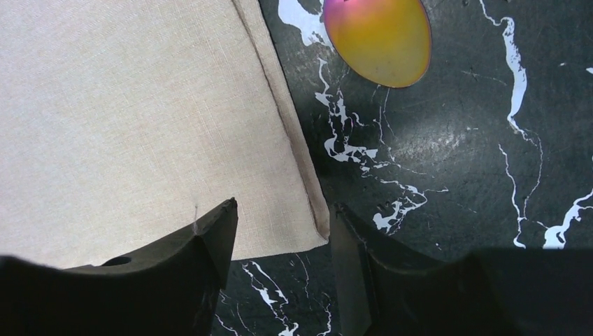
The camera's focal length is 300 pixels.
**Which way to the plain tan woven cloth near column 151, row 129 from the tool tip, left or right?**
left

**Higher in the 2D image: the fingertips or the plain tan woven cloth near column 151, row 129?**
the plain tan woven cloth near column 151, row 129

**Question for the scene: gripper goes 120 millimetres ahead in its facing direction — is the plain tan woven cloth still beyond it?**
nope

